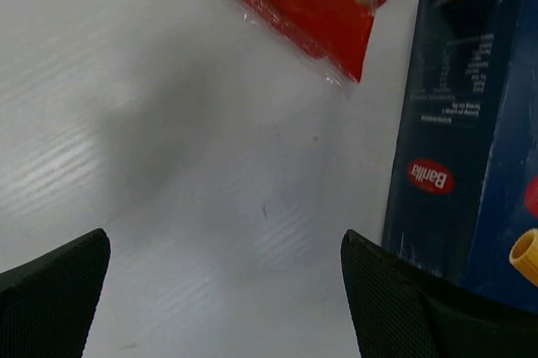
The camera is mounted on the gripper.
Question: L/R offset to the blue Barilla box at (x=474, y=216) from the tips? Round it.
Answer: Right: 0.11 m

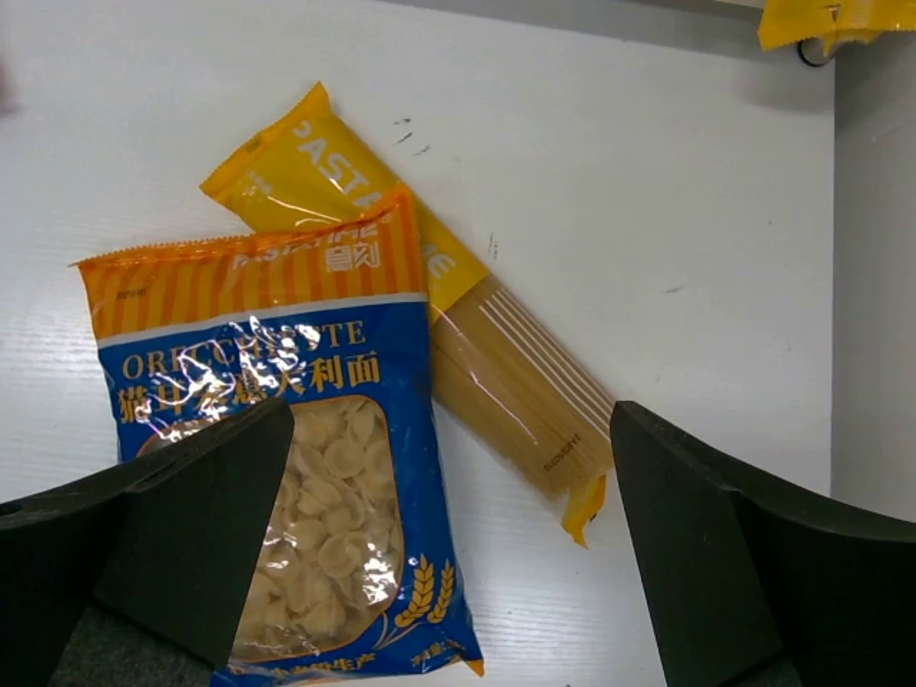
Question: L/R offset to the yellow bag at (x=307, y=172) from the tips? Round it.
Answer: Left: 0.09 m

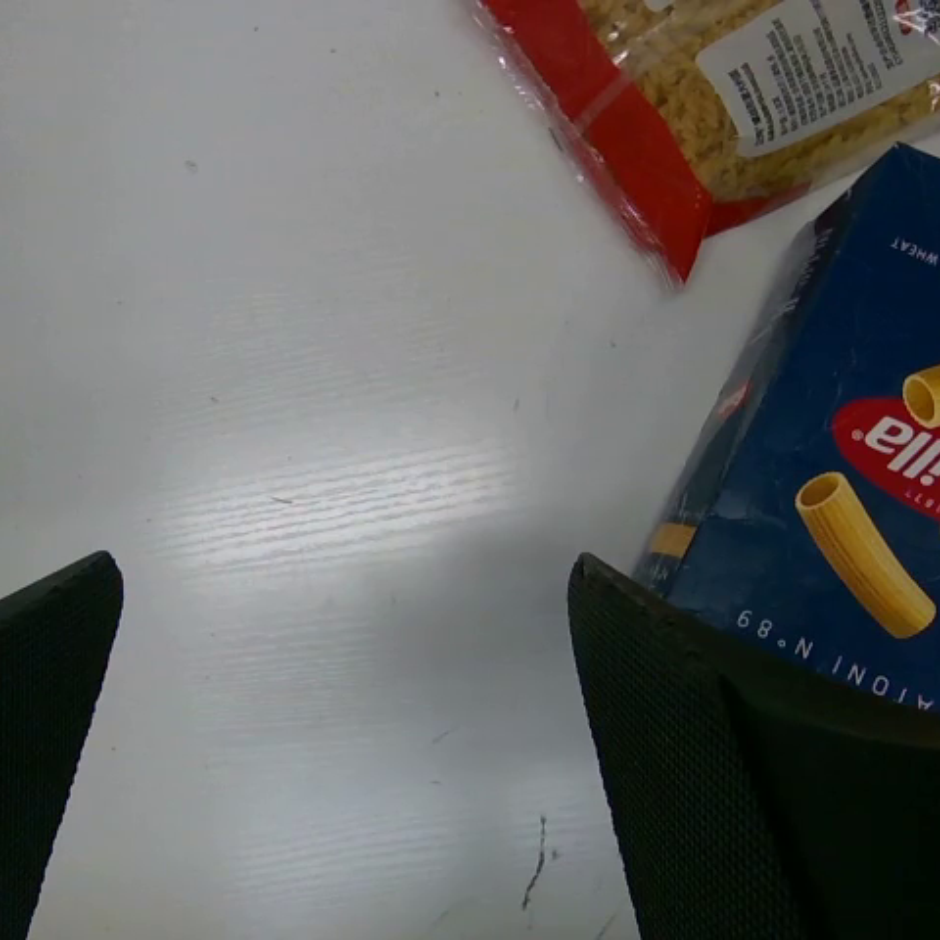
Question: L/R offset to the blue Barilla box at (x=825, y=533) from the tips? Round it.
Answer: Right: 0.16 m

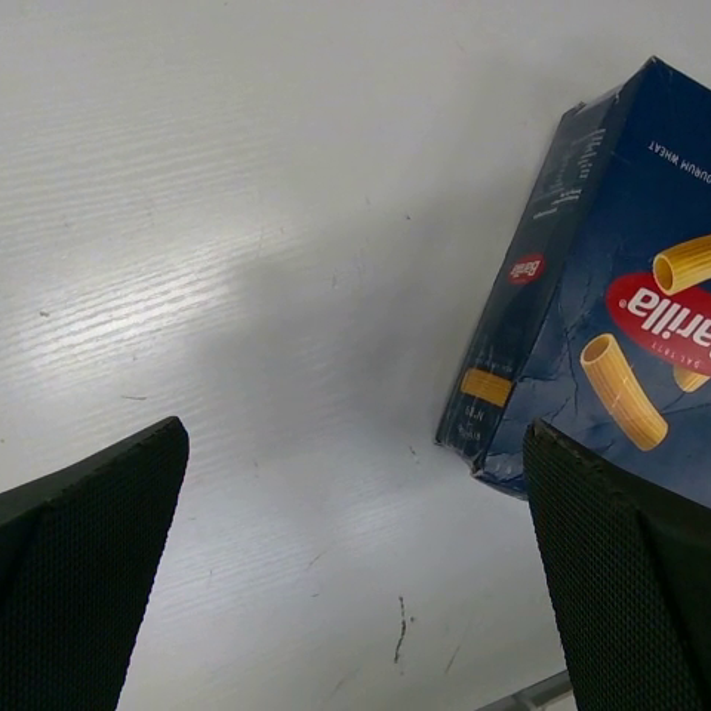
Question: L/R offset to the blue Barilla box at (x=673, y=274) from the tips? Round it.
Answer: Right: 0.14 m

